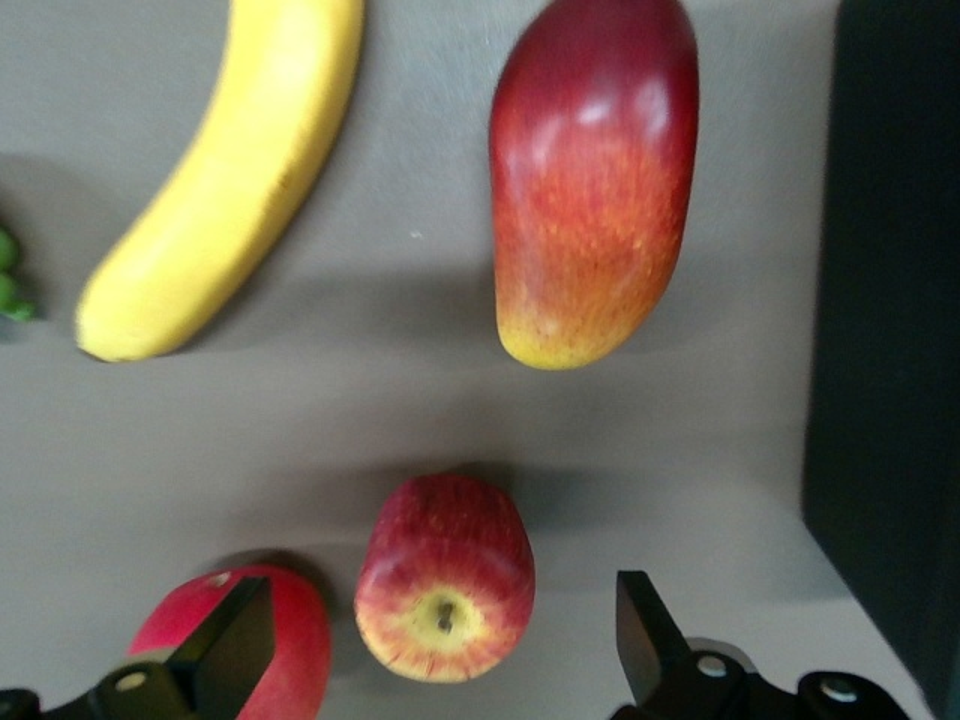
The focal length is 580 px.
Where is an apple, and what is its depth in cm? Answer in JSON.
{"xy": [444, 578], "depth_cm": 19.8}
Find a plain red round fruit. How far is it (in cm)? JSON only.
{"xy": [305, 645], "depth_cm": 23.0}
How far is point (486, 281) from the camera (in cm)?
22.3
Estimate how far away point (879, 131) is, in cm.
19.3
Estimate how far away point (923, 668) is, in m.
0.18
